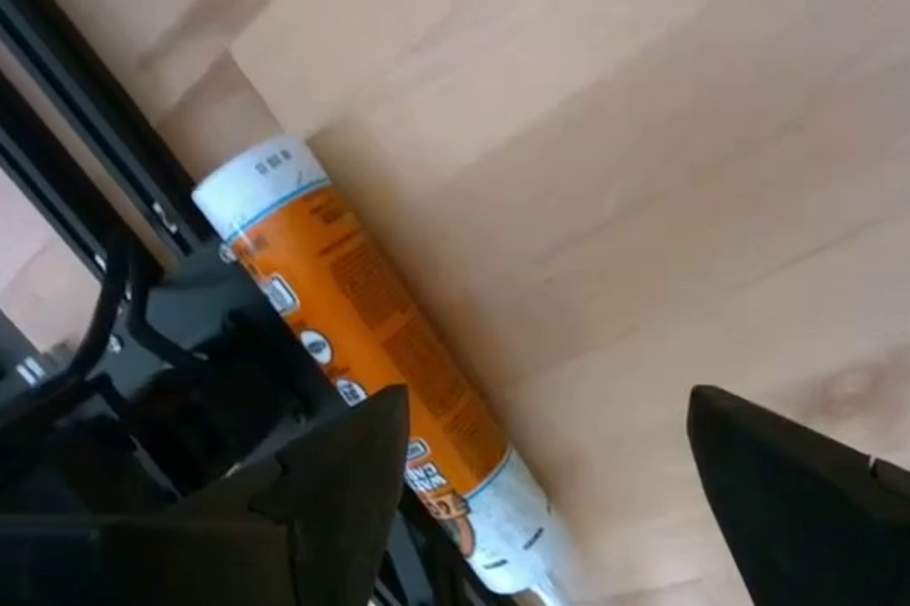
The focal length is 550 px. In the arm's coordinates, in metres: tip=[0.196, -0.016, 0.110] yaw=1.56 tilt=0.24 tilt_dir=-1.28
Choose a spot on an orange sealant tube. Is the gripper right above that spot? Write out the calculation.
Orange sealant tube: pixel (269, 203)
Where the gripper would land: (580, 230)
Gap right in the picture: about -0.111 m
Gap up in the picture: about 0.018 m
Picture right, in the arm's axes = (cos(yaw), sin(yaw)) = (cos(1.56), sin(1.56)) = (0.011, 1.000)
Picture up, in the arm's axes = (-sin(yaw), cos(yaw)) = (-1.000, 0.011)
Move = gap right * picture right + gap up * picture up = -0.111 * (0.011, 1.000) + 0.018 * (-1.000, 0.011) = (-0.019, -0.111) m
Goal = tip + move = (0.196, -0.016) + (-0.019, -0.111) = (0.177, -0.127) m
Distance to move = sqrt((-0.019)^2 + (-0.111)^2) = 0.113 m
Lined up (within 0.02 m)? 0.113 >= 0.02, so no
